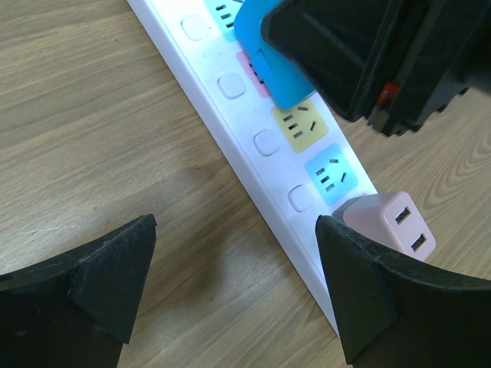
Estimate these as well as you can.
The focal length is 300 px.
> To push the pale pink adapter away from the strip, which side of the pale pink adapter does my hand go on, left or right, from the camera's view?
Left
> If the right side of the image is trimmed away right up to the gripper, is the pale pink adapter removed?
Yes
